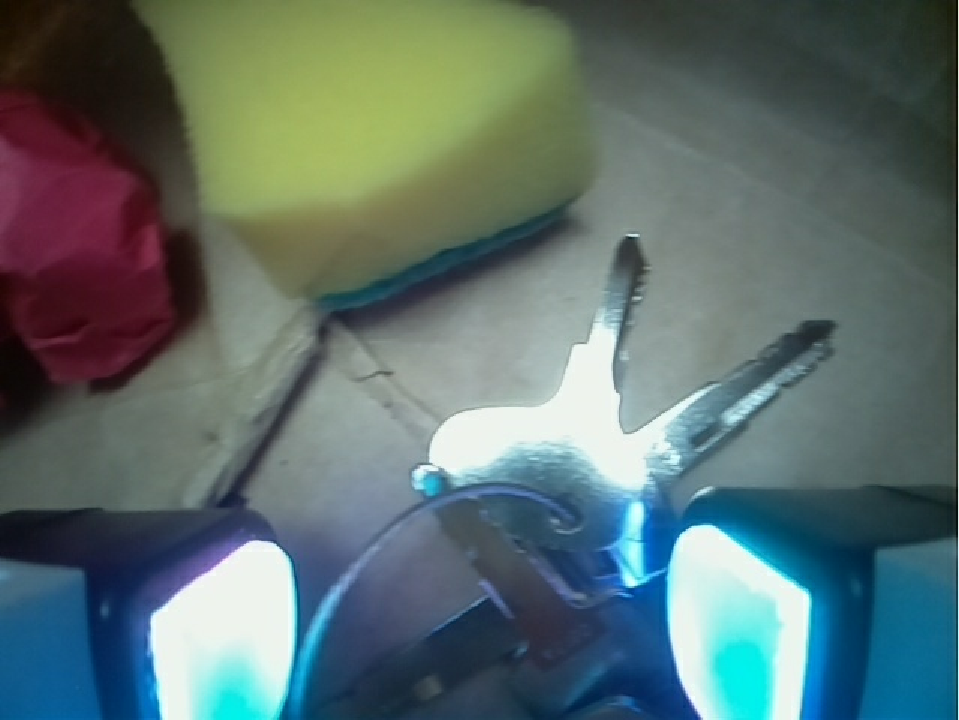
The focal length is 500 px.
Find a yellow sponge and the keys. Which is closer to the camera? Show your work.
Yellow sponge: at (375, 135), depth ≈ 5.3 cm
Keys: at (601, 434), depth ≈ 7.8 cm
Depths: 5.3 < 7.8
Closer to the camera: yellow sponge
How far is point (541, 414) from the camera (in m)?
0.079
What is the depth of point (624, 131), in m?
0.082
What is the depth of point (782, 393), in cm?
7.5
